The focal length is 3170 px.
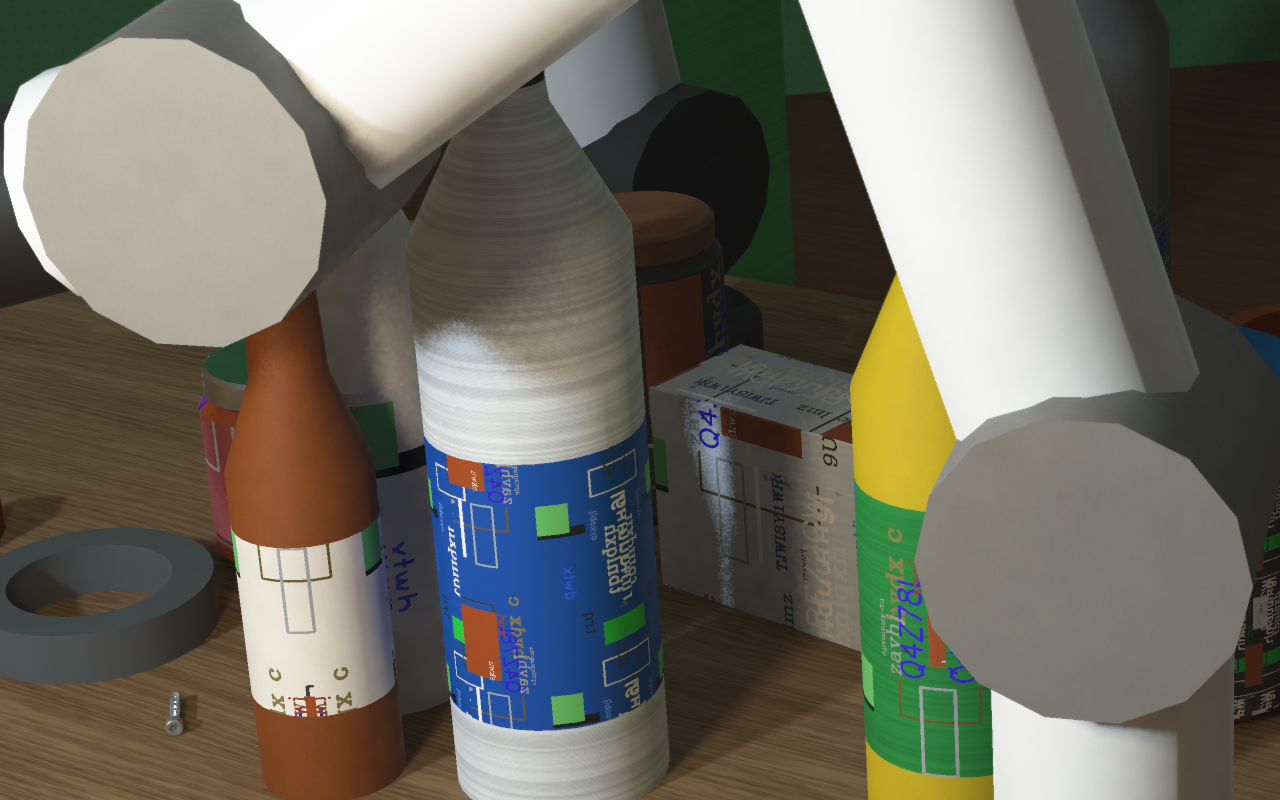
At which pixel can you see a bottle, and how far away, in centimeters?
(538, 463), 121.0 centimeters

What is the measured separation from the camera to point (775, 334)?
1.747m

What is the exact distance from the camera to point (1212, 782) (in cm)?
106.5

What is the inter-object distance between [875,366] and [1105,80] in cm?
29.5

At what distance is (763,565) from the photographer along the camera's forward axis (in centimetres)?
141.0

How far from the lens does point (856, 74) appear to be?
0.988m

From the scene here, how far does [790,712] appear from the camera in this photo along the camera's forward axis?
4.392 ft

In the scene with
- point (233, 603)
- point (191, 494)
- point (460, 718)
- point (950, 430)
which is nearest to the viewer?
point (950, 430)

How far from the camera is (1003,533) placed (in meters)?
1.008

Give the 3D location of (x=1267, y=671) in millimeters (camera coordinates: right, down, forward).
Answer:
(256, 111, 1293)

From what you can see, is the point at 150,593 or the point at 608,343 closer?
the point at 608,343

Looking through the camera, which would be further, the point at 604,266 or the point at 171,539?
the point at 171,539

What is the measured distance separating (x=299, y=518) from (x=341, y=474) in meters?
0.024

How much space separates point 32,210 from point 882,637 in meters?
0.360

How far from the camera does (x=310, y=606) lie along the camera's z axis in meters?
1.259

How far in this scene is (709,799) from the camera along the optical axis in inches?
50.20

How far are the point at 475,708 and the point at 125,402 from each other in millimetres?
515

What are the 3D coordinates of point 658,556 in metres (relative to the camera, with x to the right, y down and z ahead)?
(0.009, 0.074, 1.491)
